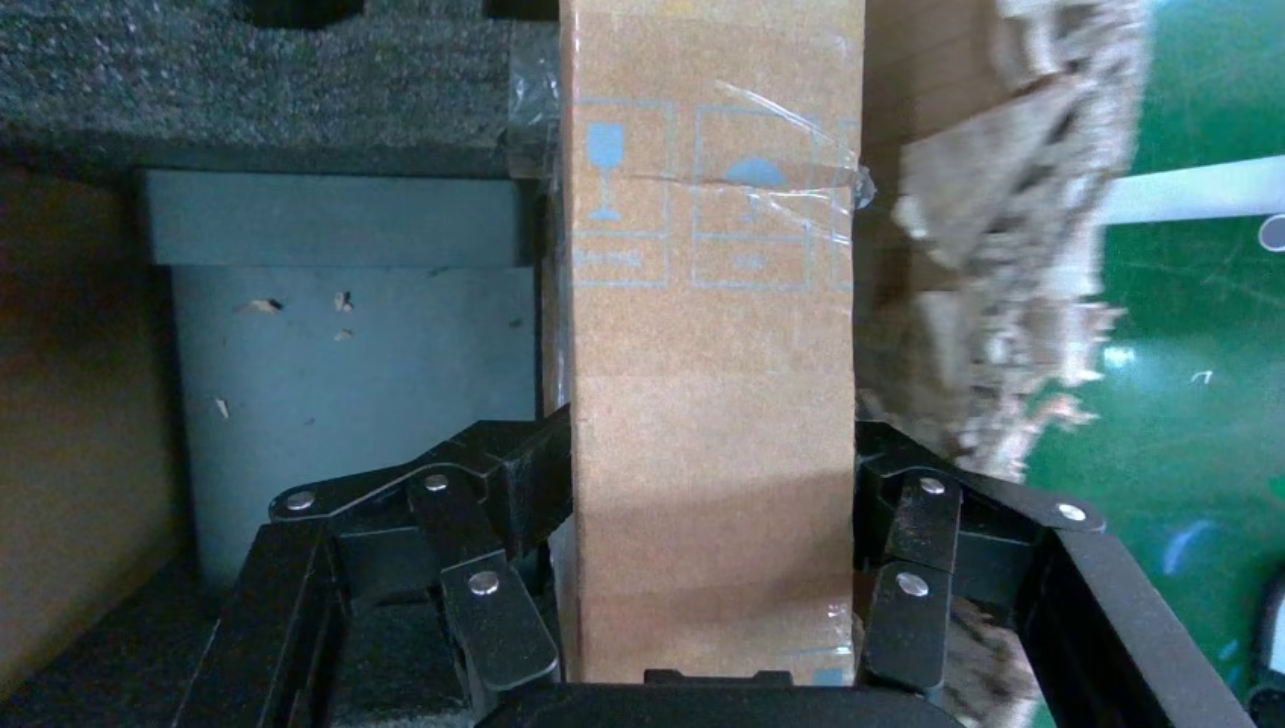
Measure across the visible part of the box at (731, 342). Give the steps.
Physical size: about 5.2 cm
Opposite edges: (572, 342), (850, 342)
Size in the image = 850 - 572 = 278 px
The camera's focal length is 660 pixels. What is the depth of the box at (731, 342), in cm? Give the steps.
Distance from the camera = focal length * physical size / size in the image = 660 * 5.2 / 278 = 12.3 cm
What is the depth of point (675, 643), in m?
0.122
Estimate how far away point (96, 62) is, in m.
0.215
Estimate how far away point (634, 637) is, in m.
0.121
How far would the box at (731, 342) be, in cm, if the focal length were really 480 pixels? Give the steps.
Distance from the camera = focal length * physical size / size in the image = 480 * 5.2 / 278 = 9.0 cm
